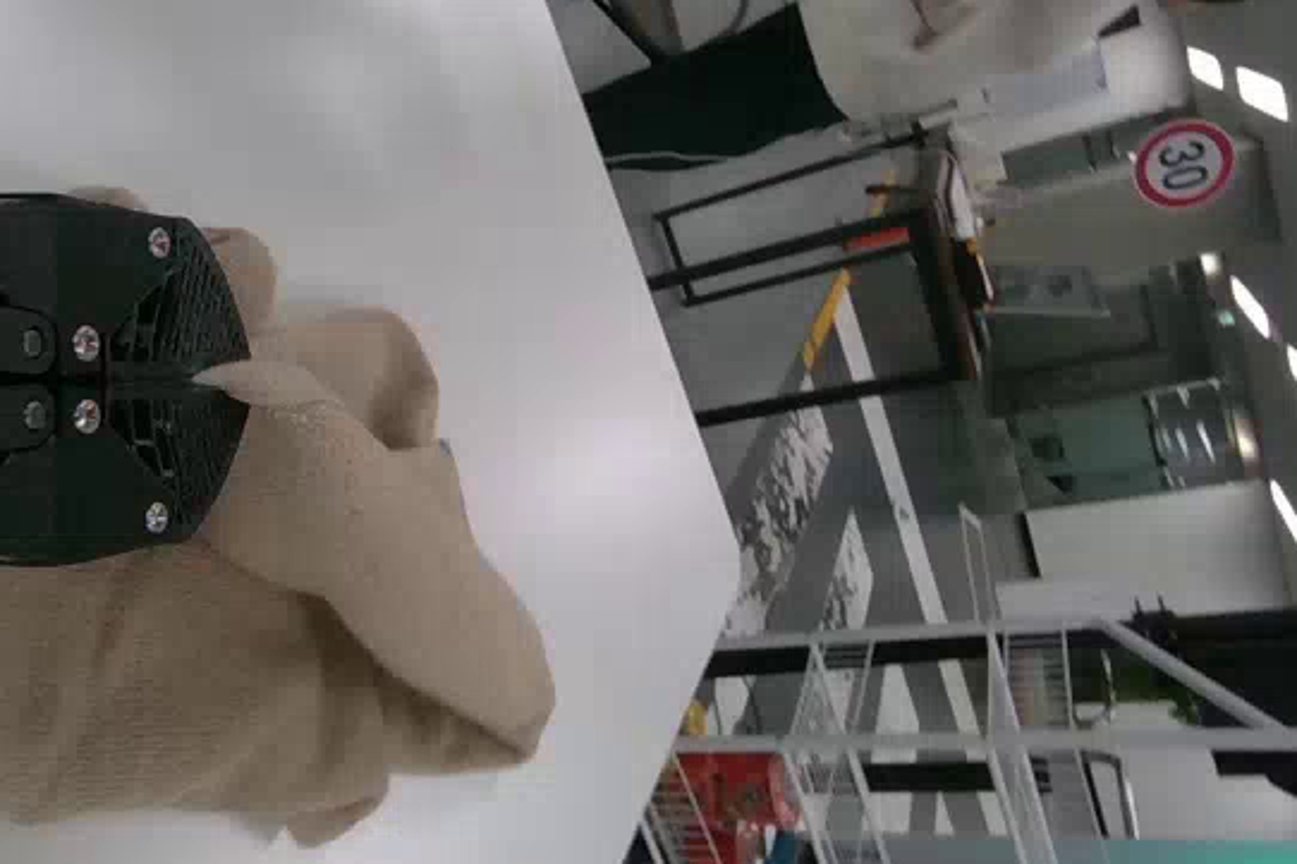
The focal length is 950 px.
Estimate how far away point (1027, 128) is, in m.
7.59
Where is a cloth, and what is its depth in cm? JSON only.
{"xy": [180, 716], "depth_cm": 31.6}
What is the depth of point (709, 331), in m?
3.50
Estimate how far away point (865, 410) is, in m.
5.41
